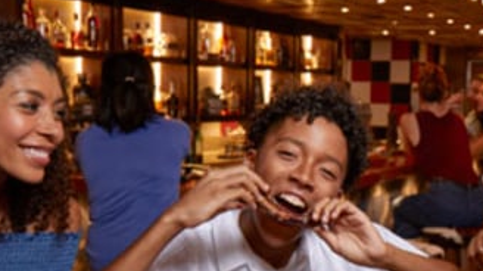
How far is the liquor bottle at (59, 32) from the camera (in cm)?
686.3
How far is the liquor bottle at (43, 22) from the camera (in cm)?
675.8
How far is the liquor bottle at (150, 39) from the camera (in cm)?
806.2
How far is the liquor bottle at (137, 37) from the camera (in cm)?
789.1
